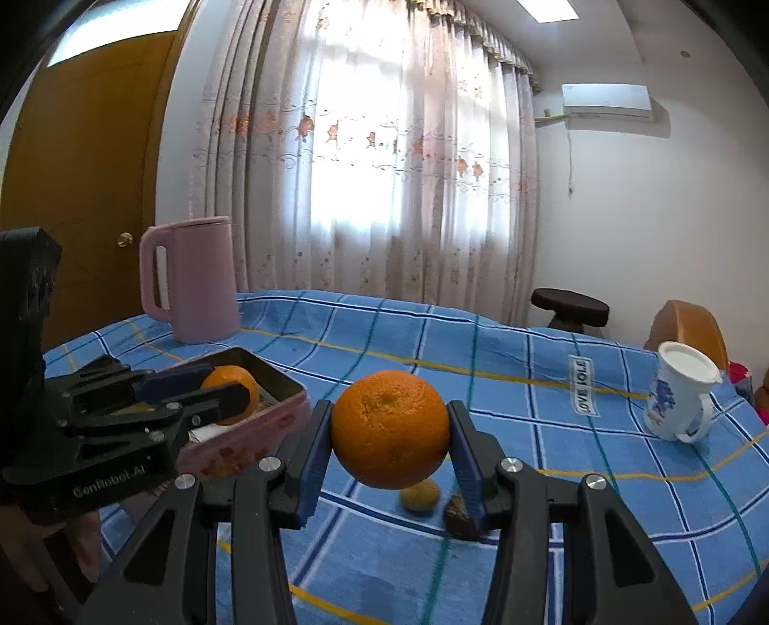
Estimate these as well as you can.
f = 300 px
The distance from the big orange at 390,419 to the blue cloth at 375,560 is 13 centimetres.
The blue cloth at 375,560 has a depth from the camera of 14 centimetres.
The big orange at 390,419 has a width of 4 centimetres.
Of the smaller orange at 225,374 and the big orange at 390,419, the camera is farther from the smaller orange.
